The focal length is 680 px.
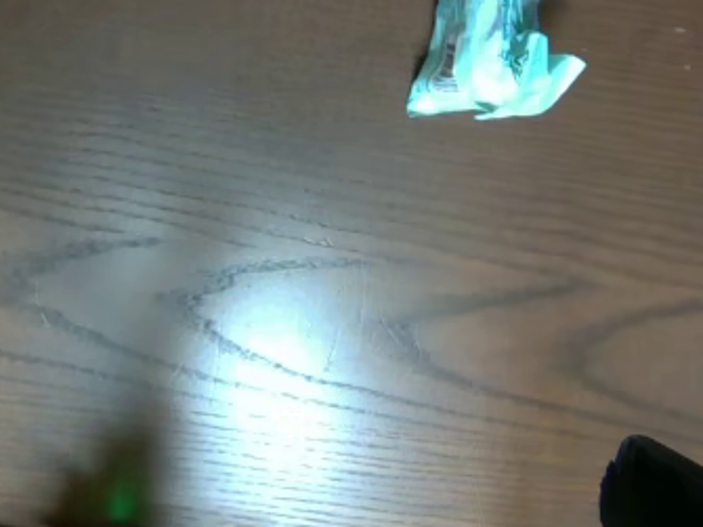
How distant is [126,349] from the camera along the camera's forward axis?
35.2 cm

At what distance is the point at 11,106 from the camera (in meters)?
0.298

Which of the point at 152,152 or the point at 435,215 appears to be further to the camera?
the point at 435,215

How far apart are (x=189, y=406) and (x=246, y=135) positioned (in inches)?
6.02

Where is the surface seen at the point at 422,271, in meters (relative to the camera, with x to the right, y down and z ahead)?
(0.035, 0.004, 0.354)

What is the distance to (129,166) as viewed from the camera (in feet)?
1.036

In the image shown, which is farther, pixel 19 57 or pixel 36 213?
pixel 36 213

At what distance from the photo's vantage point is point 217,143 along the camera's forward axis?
0.316 meters

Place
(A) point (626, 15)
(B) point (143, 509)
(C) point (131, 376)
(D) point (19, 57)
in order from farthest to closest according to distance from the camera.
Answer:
(B) point (143, 509) > (C) point (131, 376) > (A) point (626, 15) > (D) point (19, 57)

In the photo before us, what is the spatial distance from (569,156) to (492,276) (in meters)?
0.070

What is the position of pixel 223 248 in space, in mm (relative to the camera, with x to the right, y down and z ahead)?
(-65, -7, 337)

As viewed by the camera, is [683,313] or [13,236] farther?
[683,313]

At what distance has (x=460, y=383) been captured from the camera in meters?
0.381

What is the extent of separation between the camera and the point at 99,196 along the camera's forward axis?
1.048 feet

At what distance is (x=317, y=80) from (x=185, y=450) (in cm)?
21.5

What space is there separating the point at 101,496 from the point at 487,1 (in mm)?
330

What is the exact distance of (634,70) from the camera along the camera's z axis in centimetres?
32.6

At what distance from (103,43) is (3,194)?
90mm

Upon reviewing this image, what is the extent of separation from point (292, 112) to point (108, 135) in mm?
88

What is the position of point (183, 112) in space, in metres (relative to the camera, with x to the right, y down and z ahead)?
(-0.079, -0.070, 0.309)

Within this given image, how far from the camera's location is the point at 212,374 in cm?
36.3

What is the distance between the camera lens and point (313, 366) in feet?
1.206

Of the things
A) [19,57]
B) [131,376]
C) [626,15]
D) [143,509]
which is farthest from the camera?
[143,509]
